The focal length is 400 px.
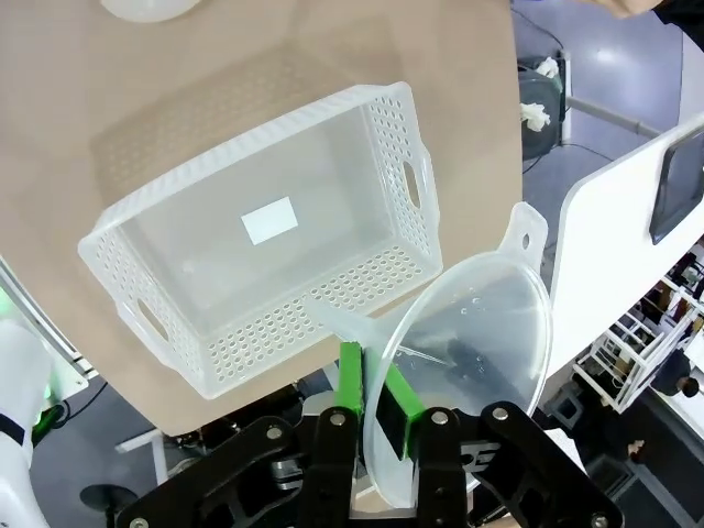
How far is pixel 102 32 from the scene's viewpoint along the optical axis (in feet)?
0.767

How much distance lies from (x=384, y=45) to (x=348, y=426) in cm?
35.8

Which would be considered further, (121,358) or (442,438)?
(121,358)

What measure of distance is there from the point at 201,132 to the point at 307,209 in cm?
13.5

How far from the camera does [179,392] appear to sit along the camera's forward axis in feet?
1.476

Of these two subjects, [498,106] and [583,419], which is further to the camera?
[583,419]

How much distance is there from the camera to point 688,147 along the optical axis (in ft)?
2.392

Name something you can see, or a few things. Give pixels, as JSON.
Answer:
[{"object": "clear funnel", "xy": [472, 329]}]

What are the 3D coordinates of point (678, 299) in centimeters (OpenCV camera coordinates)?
(279.5, 25.7, 261.7)

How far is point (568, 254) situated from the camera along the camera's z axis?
696mm

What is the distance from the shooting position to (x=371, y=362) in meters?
0.143

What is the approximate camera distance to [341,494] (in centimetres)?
8.3

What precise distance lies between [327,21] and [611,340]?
338.2 cm

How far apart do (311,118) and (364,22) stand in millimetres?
129

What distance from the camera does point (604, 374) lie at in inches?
118.49

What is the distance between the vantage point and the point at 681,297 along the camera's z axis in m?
2.579

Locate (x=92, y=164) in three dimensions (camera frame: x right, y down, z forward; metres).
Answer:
(-0.226, -0.091, 0.285)
